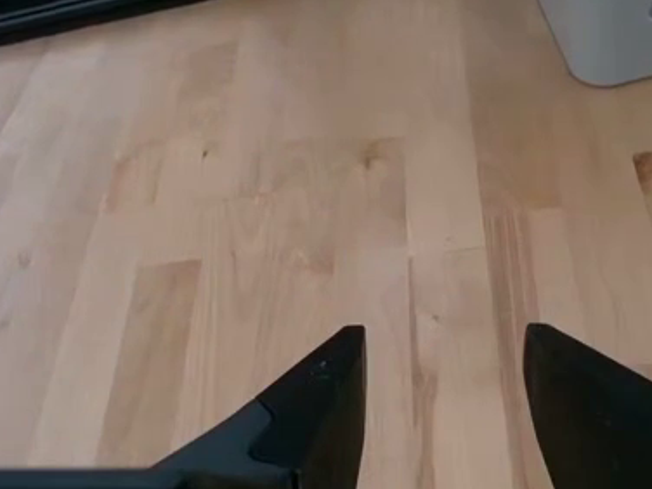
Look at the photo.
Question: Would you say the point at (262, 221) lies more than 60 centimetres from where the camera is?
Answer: No

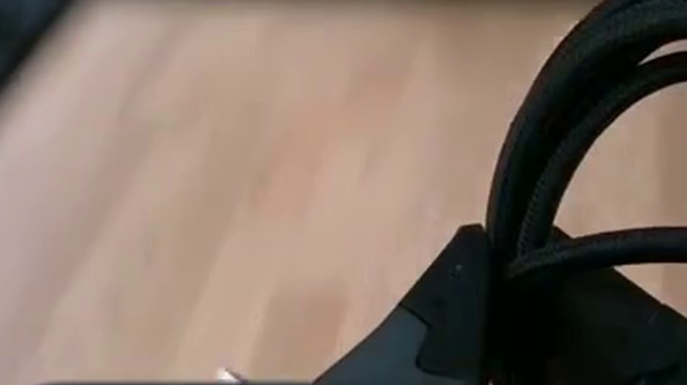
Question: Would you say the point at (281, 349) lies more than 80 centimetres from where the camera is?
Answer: No

